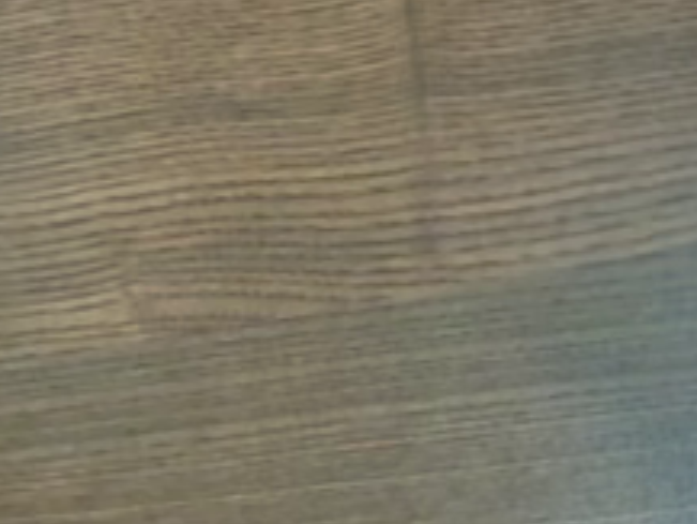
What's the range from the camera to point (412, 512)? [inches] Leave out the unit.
10.2

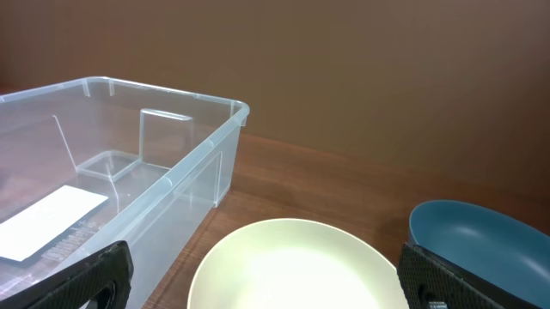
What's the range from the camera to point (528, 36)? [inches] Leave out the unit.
17.7

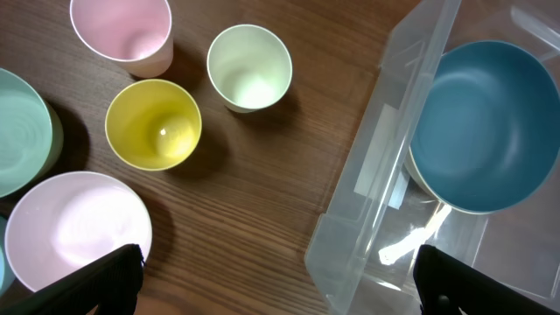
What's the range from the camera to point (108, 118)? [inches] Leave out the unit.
9.0

